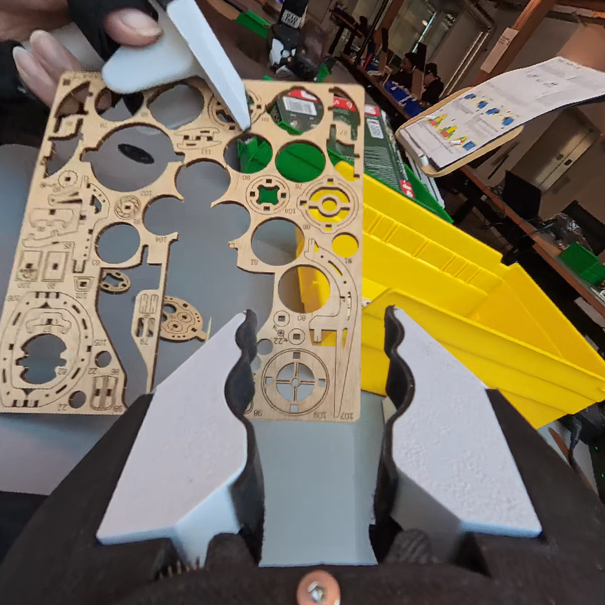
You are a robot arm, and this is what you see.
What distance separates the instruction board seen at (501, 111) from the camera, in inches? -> 35.3 inches
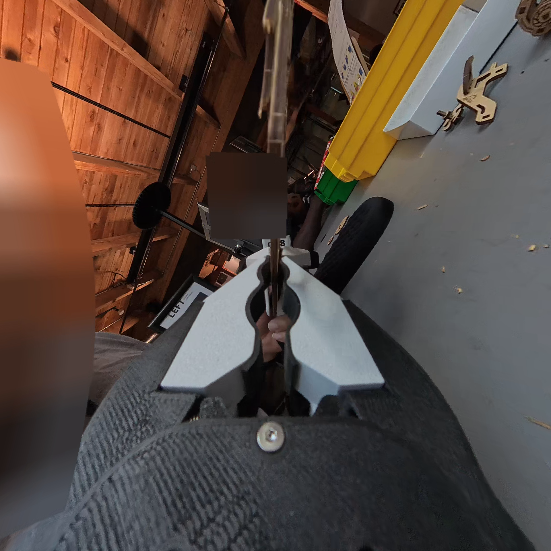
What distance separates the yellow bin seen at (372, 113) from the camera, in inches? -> 15.9 inches
